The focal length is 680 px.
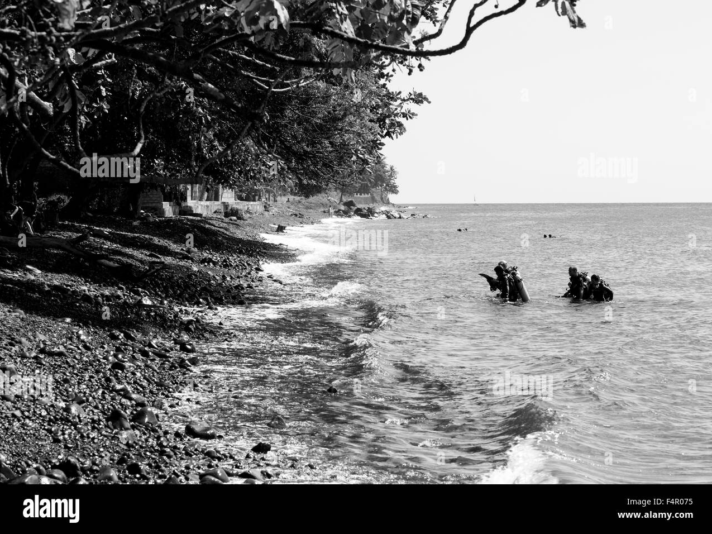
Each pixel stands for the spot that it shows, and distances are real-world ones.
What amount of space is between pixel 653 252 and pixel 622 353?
1849 inches

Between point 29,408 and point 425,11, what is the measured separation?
15480 mm

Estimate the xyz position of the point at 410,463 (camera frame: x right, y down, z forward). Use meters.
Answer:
(0.72, 2.62, 9.04)

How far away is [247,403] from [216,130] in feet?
54.4

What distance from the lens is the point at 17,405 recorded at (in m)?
8.17

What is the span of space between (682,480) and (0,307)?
11.0 m

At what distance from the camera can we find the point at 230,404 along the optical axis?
1077cm

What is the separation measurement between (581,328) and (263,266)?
52.6 ft

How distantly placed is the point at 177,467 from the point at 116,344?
490 cm

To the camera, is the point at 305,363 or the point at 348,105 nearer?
the point at 305,363

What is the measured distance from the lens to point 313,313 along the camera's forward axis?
20519 mm

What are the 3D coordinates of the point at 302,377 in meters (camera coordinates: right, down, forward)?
(-1.03, 2.12, 13.02)

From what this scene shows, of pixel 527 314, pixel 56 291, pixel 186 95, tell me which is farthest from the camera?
pixel 527 314

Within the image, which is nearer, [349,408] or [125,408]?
[125,408]

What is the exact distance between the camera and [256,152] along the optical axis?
103 ft

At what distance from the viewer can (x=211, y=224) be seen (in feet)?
140

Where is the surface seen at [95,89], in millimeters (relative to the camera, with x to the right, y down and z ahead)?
(-6333, -4315, 16518)

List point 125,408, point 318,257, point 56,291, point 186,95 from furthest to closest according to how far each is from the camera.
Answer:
point 318,257 → point 186,95 → point 56,291 → point 125,408

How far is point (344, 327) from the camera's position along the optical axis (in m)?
19.1

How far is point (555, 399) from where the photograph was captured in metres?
13.0

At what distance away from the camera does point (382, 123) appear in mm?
25622

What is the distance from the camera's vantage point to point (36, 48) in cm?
540
